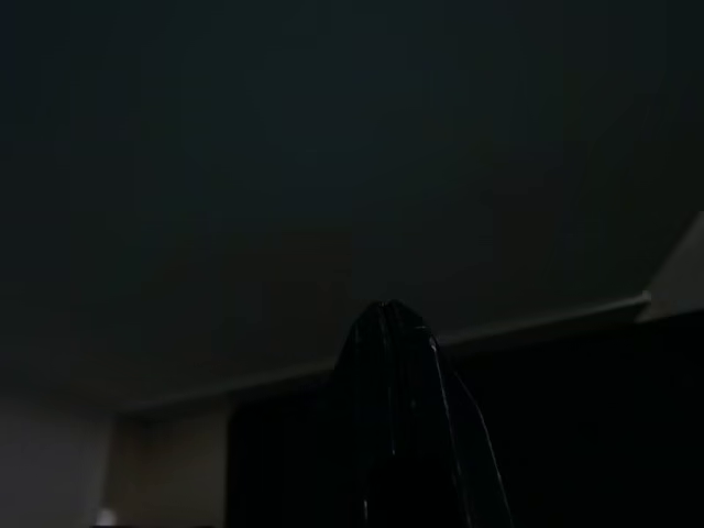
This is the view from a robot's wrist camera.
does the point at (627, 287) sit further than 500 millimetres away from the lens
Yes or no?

yes

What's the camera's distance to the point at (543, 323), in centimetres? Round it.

around 84 centimetres

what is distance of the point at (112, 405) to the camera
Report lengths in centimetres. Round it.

around 84 centimetres

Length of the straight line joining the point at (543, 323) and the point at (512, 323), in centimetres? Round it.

around 6 centimetres

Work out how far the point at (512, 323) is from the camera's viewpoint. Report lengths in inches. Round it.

around 33 inches

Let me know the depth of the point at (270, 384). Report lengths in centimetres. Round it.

around 85 centimetres

